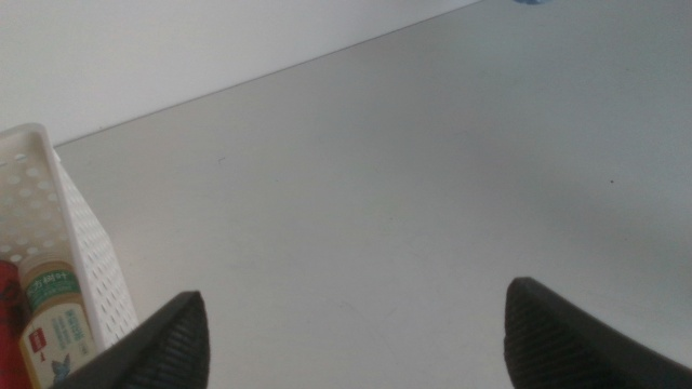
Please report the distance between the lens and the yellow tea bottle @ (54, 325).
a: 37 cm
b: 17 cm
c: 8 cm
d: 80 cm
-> a
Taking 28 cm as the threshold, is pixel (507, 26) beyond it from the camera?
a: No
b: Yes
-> b
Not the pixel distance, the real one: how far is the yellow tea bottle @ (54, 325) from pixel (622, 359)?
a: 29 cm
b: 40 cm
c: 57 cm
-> b
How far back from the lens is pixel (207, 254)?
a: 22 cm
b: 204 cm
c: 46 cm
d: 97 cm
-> c
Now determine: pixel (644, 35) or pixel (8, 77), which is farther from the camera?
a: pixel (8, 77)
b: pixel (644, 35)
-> b
